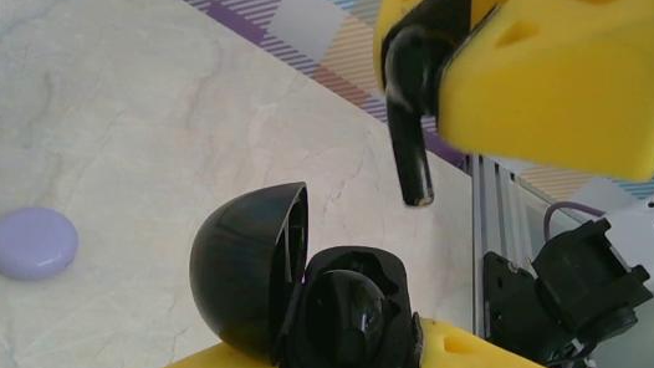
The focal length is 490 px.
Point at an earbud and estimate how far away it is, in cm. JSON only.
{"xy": [409, 106], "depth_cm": 8.2}
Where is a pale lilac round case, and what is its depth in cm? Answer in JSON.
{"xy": [32, 243], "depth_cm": 30.2}
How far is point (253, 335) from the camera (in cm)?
6.7
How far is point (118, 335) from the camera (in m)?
0.310
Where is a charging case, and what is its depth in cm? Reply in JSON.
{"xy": [248, 267], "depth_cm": 6.9}
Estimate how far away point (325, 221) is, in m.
0.476
